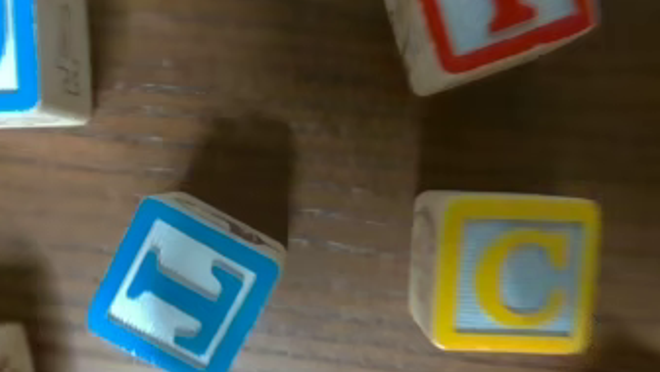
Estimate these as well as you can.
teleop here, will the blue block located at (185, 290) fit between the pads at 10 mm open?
no
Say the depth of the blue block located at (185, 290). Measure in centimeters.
12.4 cm
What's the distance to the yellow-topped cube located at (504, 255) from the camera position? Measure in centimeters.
12.0 cm
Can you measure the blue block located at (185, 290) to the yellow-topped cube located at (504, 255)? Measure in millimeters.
61 mm
